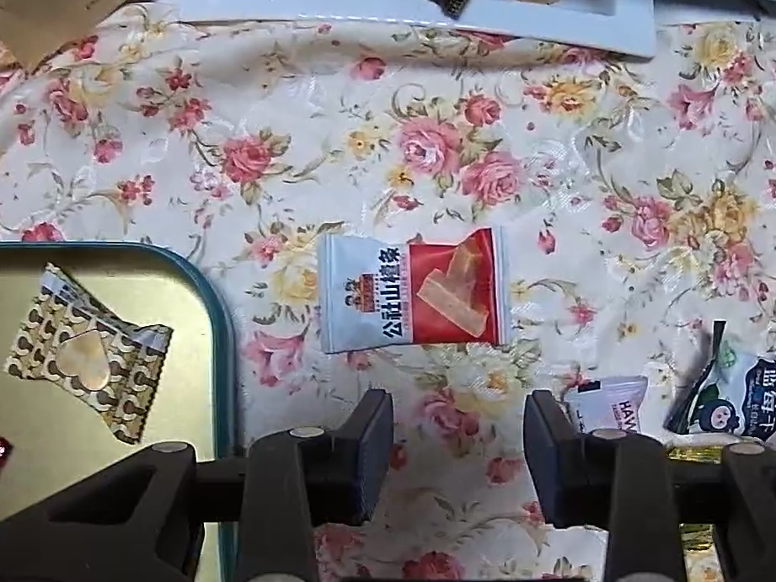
Looking at the white-and-red snack packet at <384, 292>, how wide is it?
a: 4.1 centimetres
b: 8.5 centimetres
c: 17.8 centimetres

a

What is the true length of the white-and-red snack packet at <384, 292>, not its size in pixels?
a: 4.4 centimetres
b: 7.7 centimetres

b

